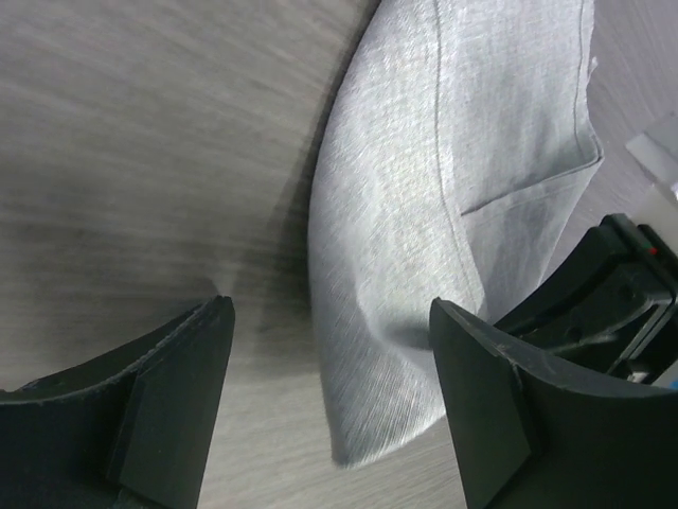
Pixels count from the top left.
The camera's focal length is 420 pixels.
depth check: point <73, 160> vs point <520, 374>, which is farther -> Point <73, 160>.
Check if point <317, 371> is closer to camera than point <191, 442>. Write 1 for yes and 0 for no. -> 0
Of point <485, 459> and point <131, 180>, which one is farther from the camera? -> Point <131, 180>.
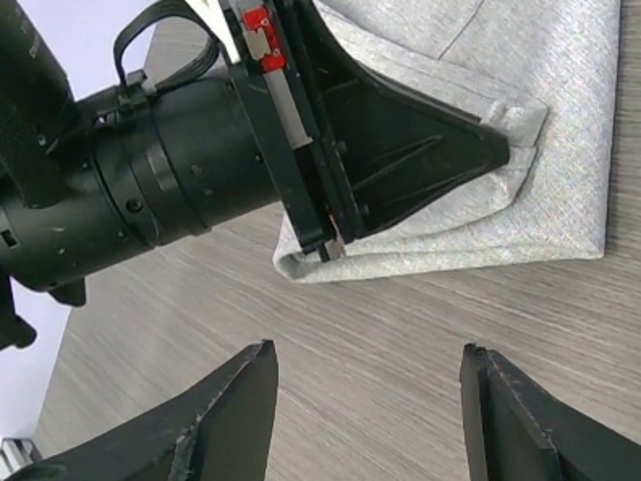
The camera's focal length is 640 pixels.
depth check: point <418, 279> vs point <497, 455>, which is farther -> Point <418, 279>.
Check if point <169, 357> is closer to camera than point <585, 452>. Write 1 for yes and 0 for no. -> 0
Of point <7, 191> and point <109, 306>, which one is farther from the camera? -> Point <109, 306>.
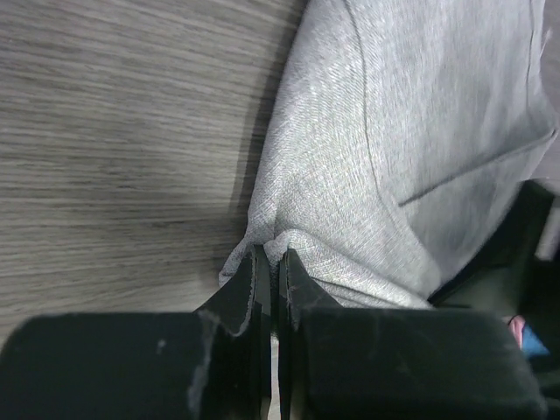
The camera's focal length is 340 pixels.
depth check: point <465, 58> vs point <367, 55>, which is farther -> Point <465, 58>.
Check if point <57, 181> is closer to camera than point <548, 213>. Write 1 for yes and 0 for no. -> 1
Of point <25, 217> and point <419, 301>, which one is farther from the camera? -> Point <419, 301>.
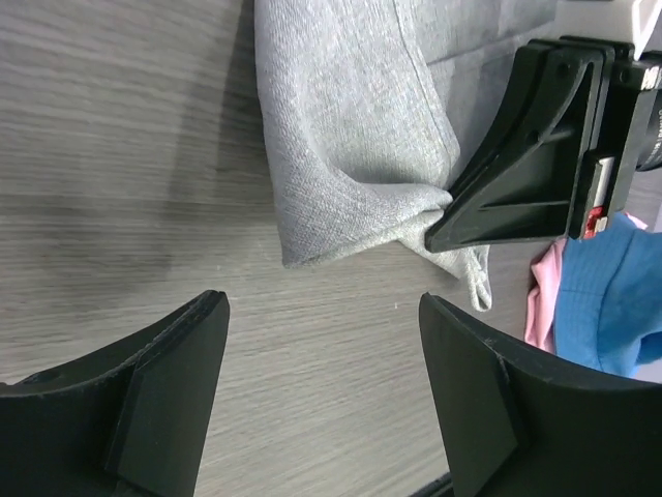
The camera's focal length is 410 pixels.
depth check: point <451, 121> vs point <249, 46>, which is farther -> Point <451, 121>.
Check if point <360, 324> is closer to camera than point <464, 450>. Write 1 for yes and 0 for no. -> 0
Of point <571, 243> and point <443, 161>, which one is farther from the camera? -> Point <571, 243>.
